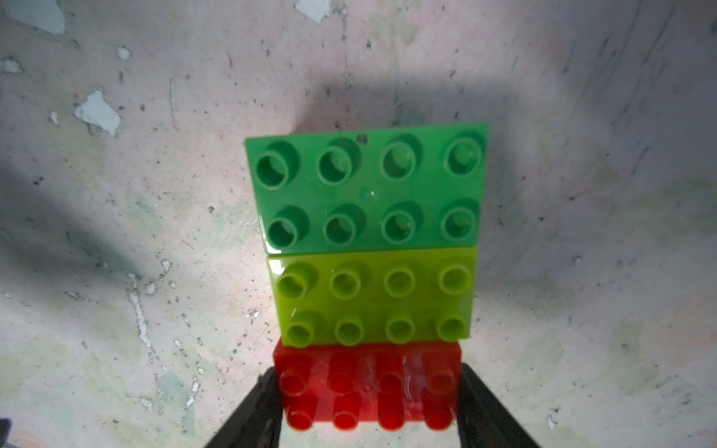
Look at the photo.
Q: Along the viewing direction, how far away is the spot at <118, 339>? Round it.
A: It's about 5 inches away.
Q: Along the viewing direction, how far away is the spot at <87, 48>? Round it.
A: It's about 4 inches away.
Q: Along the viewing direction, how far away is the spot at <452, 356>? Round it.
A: It's about 3 inches away.
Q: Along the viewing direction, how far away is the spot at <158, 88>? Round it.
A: It's about 4 inches away.
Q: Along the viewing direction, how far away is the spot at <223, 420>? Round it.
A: It's about 6 inches away.
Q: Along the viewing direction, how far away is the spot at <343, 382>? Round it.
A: It's about 3 inches away.
